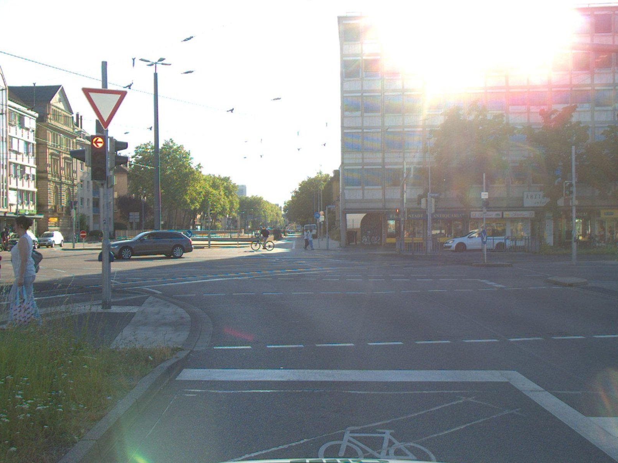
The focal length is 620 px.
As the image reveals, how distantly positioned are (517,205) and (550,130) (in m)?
8.41

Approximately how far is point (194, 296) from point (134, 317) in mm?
3339

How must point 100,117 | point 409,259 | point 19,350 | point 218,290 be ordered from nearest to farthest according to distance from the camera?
point 19,350 < point 100,117 < point 218,290 < point 409,259

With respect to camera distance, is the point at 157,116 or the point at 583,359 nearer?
the point at 583,359

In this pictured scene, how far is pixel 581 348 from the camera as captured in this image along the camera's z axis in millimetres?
8147

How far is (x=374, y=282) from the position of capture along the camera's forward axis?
18.0 metres

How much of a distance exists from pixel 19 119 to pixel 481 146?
58.3 metres

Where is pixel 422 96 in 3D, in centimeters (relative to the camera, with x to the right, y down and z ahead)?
(999, -1134, 5500)

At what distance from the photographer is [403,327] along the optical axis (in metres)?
9.93

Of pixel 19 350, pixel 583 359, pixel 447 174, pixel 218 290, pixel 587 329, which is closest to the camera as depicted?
pixel 19 350

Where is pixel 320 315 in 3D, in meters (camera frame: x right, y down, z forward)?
(0.20, 1.42, 11.07)

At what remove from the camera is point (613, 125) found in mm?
49400

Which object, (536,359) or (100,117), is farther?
(100,117)

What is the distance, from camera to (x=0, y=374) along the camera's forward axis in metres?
5.12

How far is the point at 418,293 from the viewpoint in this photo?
1513 cm

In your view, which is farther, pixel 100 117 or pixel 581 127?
pixel 581 127

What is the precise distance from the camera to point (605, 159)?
4672 centimetres

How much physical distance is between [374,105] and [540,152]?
14503 millimetres

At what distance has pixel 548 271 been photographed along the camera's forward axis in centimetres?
2119

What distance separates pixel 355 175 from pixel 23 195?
150 feet

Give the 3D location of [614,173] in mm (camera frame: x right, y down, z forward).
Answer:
(23396, -4282, 47833)

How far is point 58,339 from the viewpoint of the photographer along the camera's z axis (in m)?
5.63

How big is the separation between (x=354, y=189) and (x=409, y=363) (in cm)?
4865
